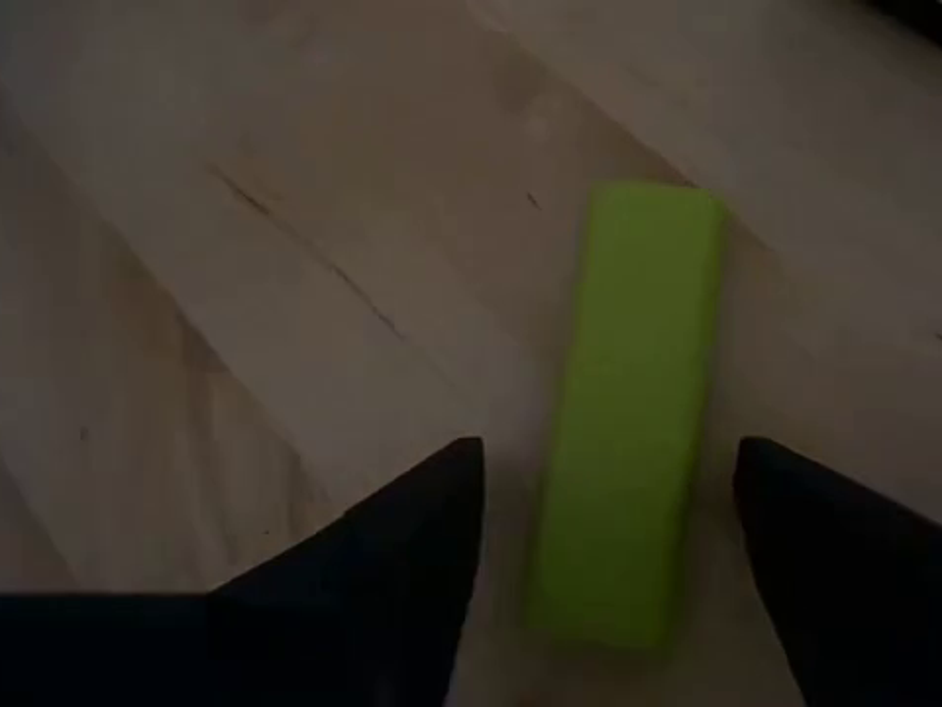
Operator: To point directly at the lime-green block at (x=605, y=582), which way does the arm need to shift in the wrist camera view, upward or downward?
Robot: Down
